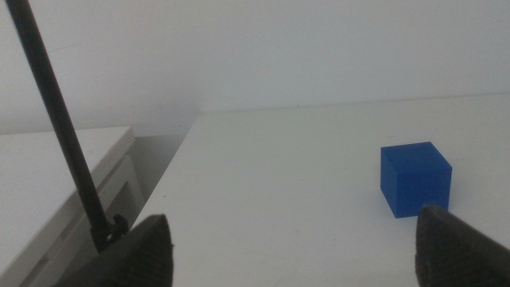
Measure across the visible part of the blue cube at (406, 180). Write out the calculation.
Real span ≈ 6.9 cm
Opposite edges: (381, 183), (450, 175)
Span in pixels = √((450 - 381)² + (183 - 175)²) = 69 px
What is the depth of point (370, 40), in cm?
59.2
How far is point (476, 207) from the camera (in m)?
0.388
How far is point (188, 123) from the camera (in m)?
0.678
